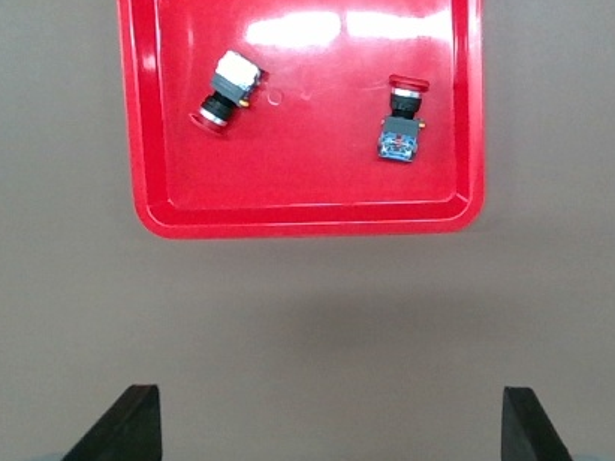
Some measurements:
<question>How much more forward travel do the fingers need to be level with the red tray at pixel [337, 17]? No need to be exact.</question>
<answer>40 cm.</answer>
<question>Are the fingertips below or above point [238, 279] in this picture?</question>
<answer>Below.</answer>
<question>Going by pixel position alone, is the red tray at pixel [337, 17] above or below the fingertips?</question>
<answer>Above.</answer>
